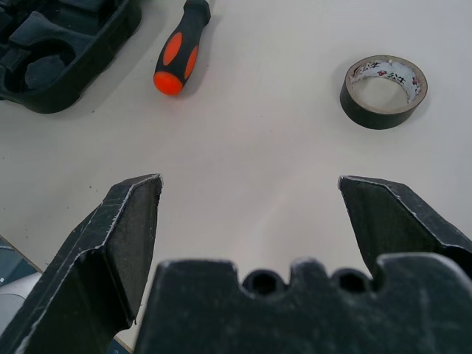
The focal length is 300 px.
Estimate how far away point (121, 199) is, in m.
0.070
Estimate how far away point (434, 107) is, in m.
0.215
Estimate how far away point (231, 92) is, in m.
0.236
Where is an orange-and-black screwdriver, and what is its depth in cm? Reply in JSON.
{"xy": [178, 58], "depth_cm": 22.4}
